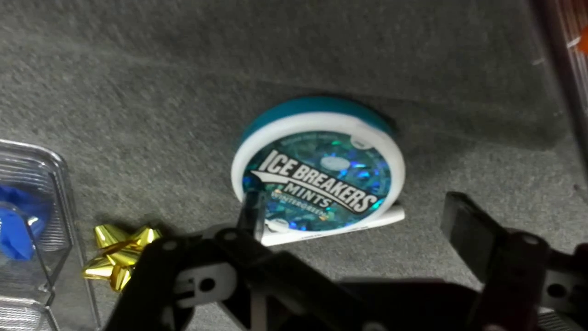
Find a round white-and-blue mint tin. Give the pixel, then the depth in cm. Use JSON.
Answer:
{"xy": [317, 156], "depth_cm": 14.5}

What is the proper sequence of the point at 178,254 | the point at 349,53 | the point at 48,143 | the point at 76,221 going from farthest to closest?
the point at 76,221 > the point at 48,143 > the point at 349,53 > the point at 178,254

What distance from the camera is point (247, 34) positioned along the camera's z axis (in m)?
0.12

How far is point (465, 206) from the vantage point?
0.469 ft

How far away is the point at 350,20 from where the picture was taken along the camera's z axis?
12.0 cm

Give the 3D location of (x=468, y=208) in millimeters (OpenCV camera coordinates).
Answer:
(73, 18, 141)

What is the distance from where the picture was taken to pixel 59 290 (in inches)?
10.27

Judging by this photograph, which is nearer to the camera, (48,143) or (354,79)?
(354,79)

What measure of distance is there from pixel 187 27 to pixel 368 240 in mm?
165

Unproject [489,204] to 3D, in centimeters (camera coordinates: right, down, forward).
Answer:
(11.4, 2.2, 19.6)

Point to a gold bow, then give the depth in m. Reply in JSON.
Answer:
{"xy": [124, 259], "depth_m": 0.194}

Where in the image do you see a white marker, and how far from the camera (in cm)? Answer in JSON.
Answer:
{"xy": [330, 233], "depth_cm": 19.5}

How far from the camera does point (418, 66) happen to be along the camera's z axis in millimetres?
133

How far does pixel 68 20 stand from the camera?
0.390ft

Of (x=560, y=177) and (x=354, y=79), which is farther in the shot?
(x=560, y=177)

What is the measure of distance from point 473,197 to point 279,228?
0.367 ft

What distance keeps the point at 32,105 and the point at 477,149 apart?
0.20 m

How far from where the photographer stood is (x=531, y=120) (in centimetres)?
15.3

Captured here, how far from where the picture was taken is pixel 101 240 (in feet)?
0.64

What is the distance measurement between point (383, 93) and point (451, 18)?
36 mm
